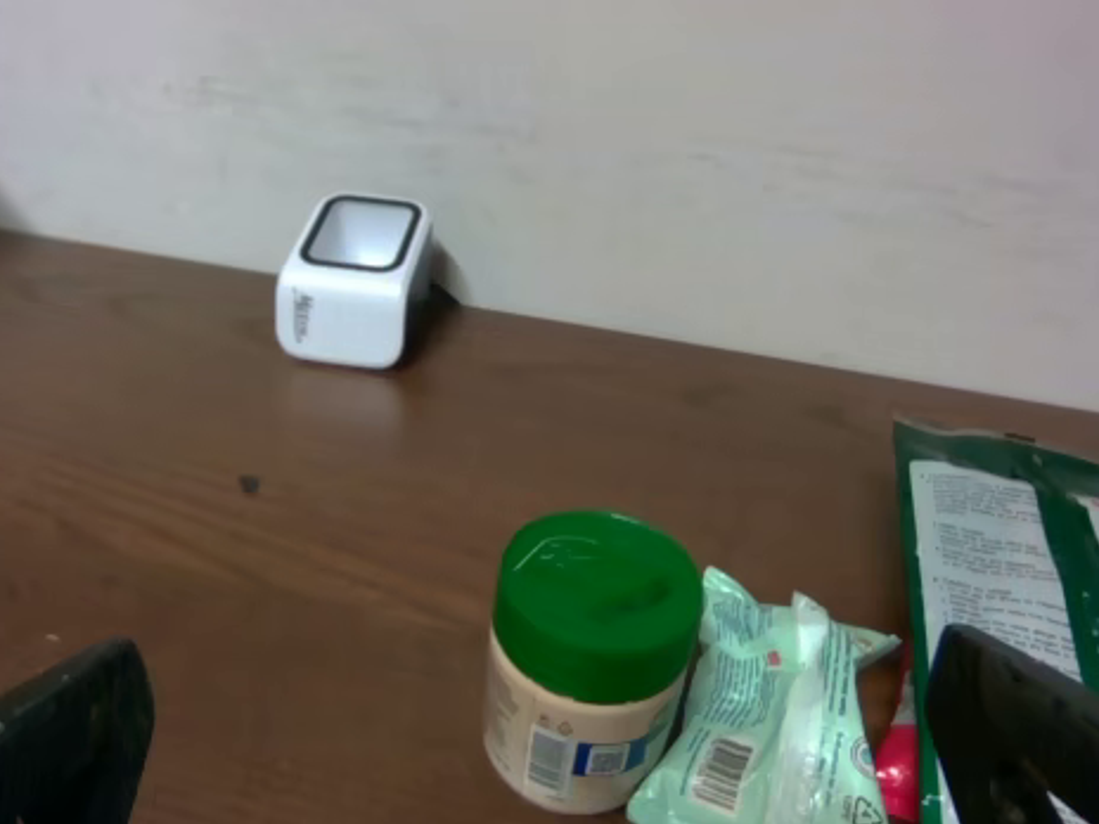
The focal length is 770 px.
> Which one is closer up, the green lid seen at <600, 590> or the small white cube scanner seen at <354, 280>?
the green lid
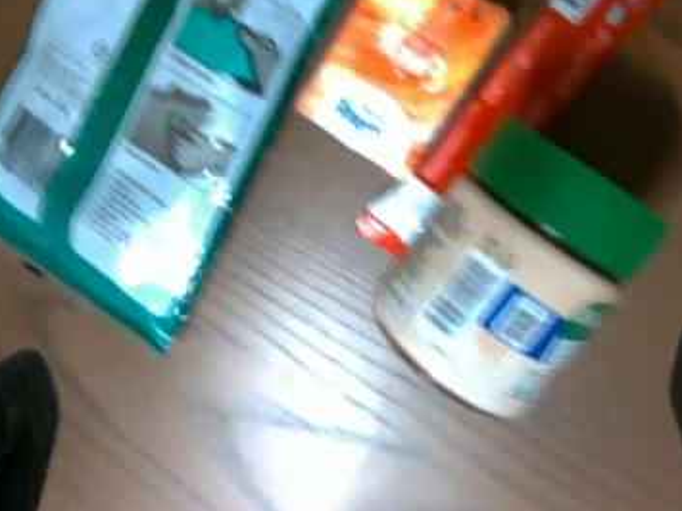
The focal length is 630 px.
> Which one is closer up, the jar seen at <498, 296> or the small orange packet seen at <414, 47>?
the jar
